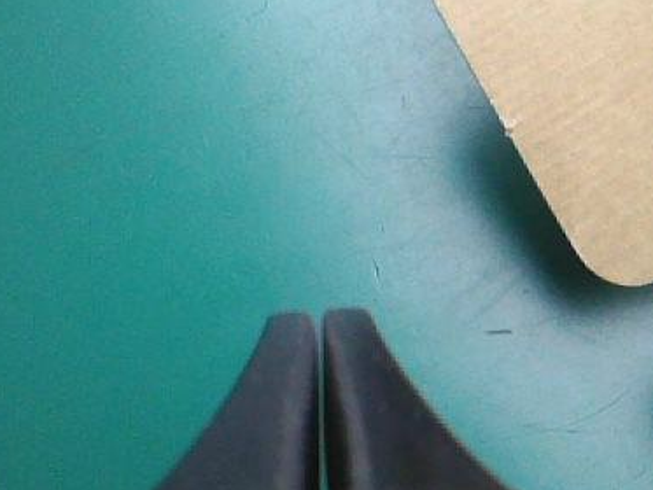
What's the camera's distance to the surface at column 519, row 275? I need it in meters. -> The camera is 0.334 m from the surface at column 519, row 275.
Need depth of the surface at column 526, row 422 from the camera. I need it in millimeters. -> Approximately 325 mm.
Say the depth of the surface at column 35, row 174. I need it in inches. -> Roughly 14.6 in.
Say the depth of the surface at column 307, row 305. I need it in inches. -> 13.6 in.
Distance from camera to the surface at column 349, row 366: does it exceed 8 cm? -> Yes
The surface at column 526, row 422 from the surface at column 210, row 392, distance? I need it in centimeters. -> It comes to 11.8 cm.
